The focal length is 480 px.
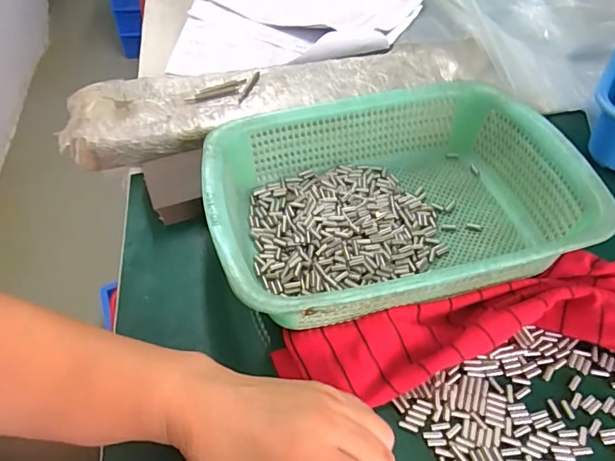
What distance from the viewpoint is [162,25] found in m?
0.717

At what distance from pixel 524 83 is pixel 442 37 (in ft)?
0.497

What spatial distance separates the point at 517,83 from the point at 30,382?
61.5cm

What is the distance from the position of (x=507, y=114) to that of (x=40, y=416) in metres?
0.448

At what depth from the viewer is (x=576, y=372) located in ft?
1.199

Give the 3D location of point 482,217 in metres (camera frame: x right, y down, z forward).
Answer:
(0.163, -0.012, 0.454)

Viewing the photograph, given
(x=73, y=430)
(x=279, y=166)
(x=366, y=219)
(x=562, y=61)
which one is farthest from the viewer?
(x=562, y=61)

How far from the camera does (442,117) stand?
1.627 feet

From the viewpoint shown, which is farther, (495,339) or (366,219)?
(366,219)

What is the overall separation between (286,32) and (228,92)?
0.212m

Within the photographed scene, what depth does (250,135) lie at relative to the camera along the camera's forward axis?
451 mm

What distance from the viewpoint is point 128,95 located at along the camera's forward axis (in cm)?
51.0

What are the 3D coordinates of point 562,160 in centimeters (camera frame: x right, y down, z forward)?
(21.1, -5.8, 40.3)

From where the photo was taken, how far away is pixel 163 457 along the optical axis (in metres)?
0.316

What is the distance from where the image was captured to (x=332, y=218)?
17.01 inches

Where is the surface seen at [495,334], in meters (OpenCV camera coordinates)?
(0.137, 0.076, 0.355)

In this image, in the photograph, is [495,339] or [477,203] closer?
[495,339]

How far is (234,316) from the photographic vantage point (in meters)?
0.396

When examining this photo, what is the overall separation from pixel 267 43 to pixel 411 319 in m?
0.485

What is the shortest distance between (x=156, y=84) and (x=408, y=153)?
0.287 metres

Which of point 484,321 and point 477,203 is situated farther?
point 477,203

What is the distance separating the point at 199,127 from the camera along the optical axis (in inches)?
19.59

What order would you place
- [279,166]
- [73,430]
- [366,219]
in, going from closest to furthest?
[73,430]
[366,219]
[279,166]
